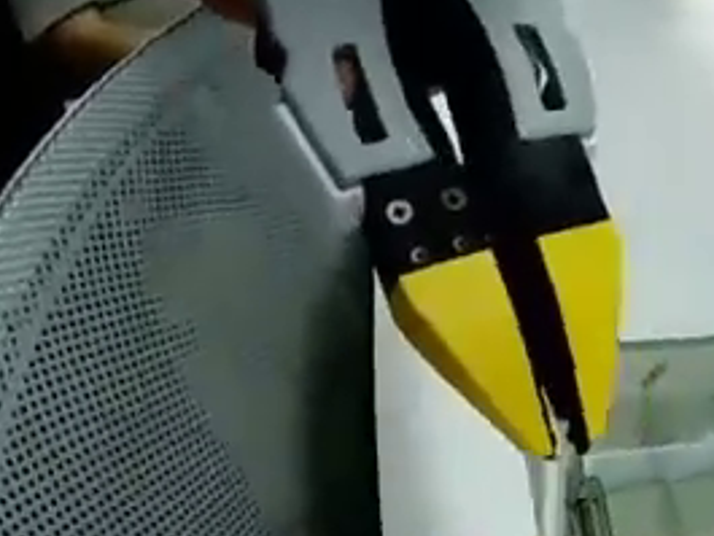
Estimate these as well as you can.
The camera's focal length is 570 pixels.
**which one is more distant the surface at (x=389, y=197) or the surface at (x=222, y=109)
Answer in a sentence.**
The surface at (x=222, y=109) lies farther out.

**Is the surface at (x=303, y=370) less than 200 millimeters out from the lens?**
No.

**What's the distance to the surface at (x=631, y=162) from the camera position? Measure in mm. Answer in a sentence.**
I'd say 375 millimeters.

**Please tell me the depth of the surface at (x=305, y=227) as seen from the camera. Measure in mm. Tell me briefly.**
304 millimeters or so.

